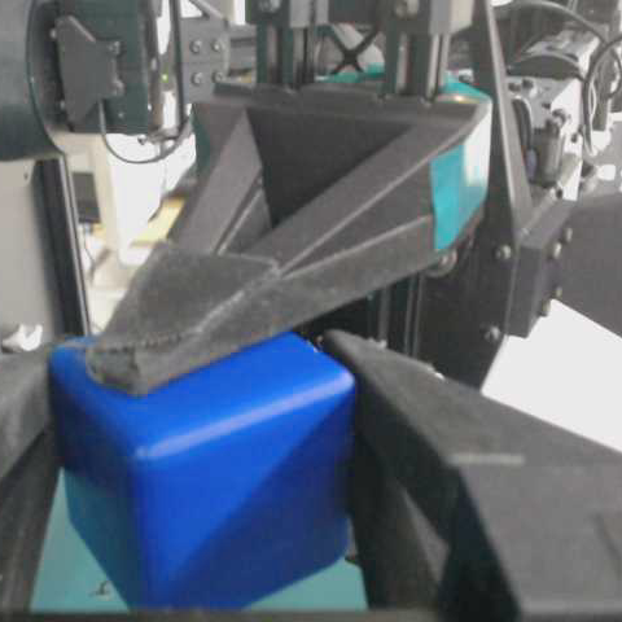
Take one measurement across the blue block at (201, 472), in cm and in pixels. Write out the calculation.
Actual size ≈ 4.5 cm
Opposite edges: (65, 478), (345, 467)
Size in the image = √((345 - 65)² + (478 - 467)²) = 280 px
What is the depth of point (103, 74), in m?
0.523
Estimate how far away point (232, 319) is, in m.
0.134
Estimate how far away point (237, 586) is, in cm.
13.2
